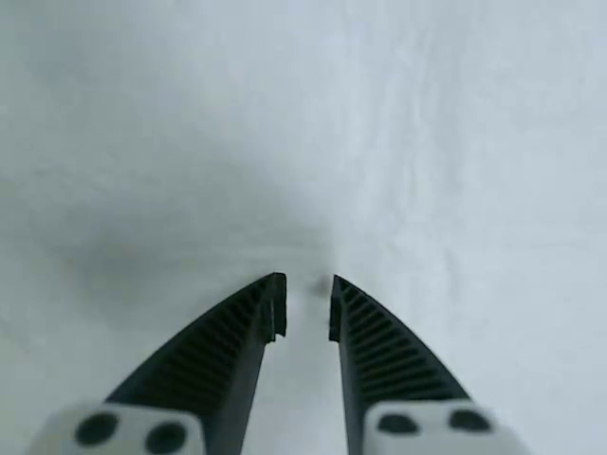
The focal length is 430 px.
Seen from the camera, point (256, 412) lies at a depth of 5.8 in.
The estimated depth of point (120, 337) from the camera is 5.5 in.
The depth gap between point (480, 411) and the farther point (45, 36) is 1.5 in.
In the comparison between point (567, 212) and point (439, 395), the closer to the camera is point (439, 395).
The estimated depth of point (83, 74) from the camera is 4.5 in.
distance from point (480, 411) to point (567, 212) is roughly 2.9 in
